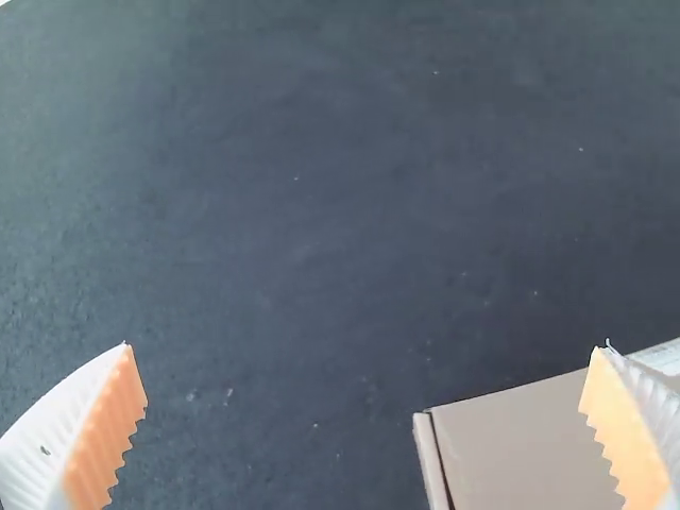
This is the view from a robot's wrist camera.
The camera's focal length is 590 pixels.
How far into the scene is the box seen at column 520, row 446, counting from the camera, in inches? approx. 8.8 inches
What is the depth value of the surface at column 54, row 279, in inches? approx. 15.0 inches
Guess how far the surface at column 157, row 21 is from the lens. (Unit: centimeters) approx. 49.7 centimeters
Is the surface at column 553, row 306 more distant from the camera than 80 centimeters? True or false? false
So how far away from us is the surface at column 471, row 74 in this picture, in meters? approx. 0.430 meters
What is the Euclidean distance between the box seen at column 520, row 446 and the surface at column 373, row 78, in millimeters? approx. 310 millimeters
